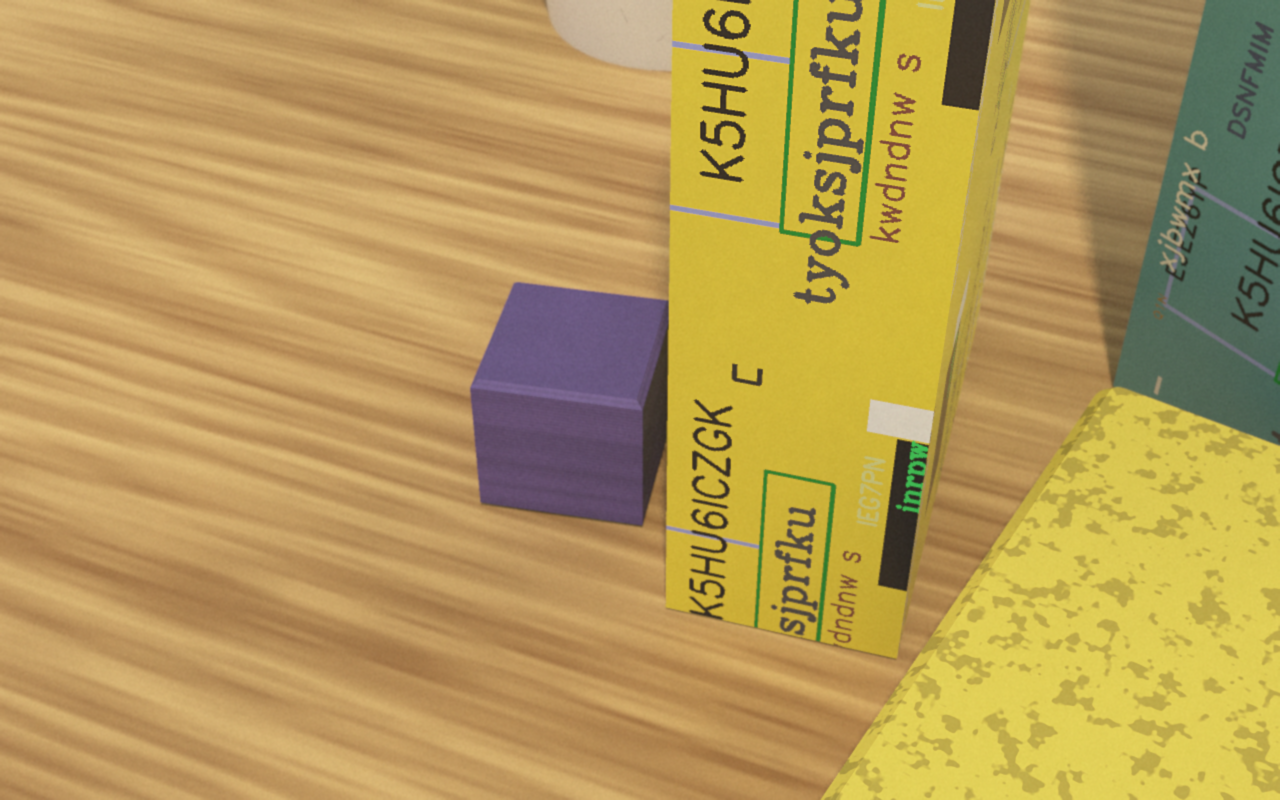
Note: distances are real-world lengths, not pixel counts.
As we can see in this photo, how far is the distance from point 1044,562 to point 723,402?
0.05 m

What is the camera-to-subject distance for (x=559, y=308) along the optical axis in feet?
0.91

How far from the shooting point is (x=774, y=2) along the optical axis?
192 mm

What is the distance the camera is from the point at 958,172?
0.20 meters

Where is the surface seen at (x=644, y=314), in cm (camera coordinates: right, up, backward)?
(0.1, 1.4, -27.7)

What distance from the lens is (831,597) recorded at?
25.3 centimetres

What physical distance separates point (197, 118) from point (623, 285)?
111 millimetres

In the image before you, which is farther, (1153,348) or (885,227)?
(1153,348)

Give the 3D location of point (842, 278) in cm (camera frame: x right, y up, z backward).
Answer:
(2.5, 1.5, -21.4)

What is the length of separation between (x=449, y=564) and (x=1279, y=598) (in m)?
0.12

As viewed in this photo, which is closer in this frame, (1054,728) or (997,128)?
(1054,728)

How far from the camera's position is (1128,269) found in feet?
1.09

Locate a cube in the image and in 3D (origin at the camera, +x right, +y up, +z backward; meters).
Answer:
(573, 403), at (-0.010, -0.001, -0.263)

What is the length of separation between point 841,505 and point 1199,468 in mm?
50

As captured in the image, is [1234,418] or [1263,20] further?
[1234,418]

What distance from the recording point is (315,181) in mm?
354

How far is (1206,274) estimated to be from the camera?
275 mm

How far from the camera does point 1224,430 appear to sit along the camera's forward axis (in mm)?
243
